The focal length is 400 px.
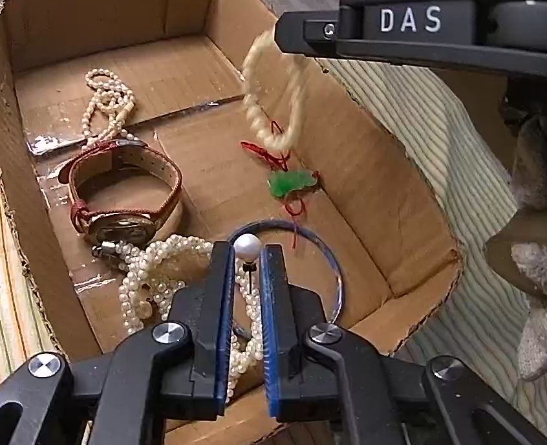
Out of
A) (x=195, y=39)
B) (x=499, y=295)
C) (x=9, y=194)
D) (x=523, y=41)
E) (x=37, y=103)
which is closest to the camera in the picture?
(x=523, y=41)

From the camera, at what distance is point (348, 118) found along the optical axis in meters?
0.22

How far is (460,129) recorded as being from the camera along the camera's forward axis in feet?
1.08

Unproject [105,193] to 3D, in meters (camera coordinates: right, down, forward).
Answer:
(-0.090, -0.014, 0.201)

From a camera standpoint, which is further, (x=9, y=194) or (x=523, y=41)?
(x=9, y=194)

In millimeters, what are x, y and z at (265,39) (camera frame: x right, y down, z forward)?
(-3, -93, 189)

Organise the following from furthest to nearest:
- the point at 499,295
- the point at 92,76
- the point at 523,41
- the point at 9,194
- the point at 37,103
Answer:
the point at 499,295
the point at 92,76
the point at 37,103
the point at 9,194
the point at 523,41

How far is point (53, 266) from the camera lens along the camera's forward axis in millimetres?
151

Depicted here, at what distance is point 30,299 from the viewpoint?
167 mm

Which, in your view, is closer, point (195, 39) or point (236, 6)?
point (236, 6)

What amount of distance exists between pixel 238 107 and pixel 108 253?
0.449 feet

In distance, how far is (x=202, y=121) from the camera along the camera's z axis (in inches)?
9.56

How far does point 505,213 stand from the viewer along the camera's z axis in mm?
301

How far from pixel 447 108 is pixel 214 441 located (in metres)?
0.33

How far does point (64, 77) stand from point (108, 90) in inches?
1.49

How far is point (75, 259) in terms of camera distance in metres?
0.18

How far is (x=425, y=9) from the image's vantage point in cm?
7.2

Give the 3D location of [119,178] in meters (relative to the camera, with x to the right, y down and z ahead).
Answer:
(-0.085, -0.023, 0.208)

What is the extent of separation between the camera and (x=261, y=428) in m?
0.12

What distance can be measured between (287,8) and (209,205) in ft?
0.81

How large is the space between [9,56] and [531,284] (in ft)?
0.96

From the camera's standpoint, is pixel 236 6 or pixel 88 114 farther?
pixel 236 6

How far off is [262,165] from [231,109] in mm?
47
